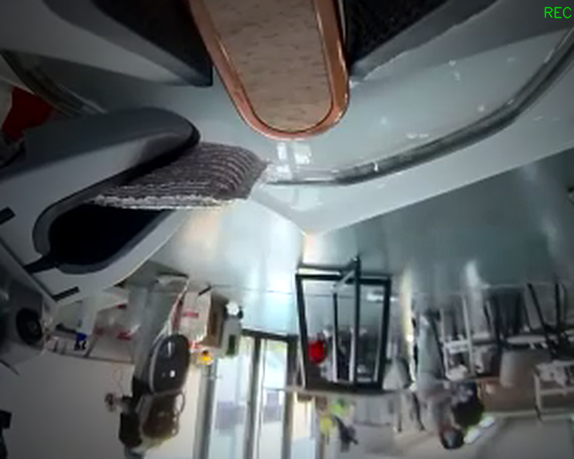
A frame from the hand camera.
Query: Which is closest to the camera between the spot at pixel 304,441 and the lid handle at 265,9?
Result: lid handle at 265,9
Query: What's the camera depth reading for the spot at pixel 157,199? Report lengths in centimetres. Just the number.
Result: 12.1
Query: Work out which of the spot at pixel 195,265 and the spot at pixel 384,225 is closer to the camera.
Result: spot at pixel 384,225
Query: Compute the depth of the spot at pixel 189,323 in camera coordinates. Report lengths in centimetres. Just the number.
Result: 261.2
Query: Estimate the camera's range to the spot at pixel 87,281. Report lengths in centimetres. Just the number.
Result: 14.5
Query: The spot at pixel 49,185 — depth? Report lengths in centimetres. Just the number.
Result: 9.8
